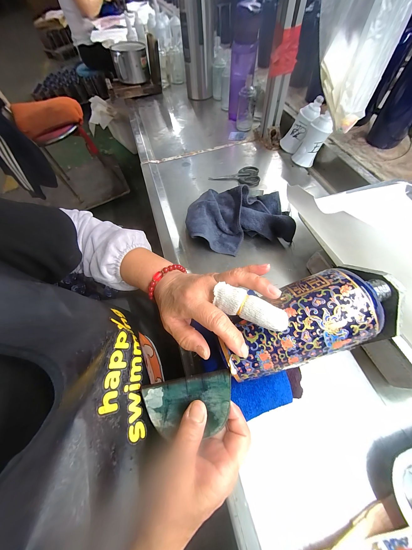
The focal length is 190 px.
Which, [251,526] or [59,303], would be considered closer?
[59,303]

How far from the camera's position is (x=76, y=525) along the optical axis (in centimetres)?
12.3

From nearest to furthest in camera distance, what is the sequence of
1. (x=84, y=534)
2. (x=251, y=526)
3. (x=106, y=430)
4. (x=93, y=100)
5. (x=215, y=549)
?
(x=84, y=534) → (x=106, y=430) → (x=251, y=526) → (x=215, y=549) → (x=93, y=100)

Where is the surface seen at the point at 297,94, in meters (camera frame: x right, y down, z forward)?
(0.328, -0.645, 0.671)

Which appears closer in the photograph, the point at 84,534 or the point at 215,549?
the point at 84,534

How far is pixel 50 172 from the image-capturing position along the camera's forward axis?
1112 mm

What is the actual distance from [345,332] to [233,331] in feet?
0.35

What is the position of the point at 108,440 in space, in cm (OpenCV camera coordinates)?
(-8.4, 14.2, 16.2)

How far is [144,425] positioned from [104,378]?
69 millimetres

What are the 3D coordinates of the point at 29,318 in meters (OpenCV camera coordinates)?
(-0.144, 0.035, 0.153)

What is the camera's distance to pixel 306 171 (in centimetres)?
51.1

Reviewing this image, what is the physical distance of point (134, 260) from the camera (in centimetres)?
27.0

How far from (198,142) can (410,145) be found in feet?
1.85

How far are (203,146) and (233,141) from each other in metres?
0.10

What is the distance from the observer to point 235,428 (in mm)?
185

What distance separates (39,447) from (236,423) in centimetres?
15.7

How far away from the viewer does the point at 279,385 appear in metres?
0.22

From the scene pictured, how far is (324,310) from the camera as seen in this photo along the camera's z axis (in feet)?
0.59

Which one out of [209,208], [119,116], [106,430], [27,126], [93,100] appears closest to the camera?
[106,430]

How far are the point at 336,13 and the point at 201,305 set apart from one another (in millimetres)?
426

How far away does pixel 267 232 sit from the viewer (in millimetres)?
376

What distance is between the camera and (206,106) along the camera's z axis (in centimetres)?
72.5

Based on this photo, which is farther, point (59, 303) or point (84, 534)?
point (59, 303)
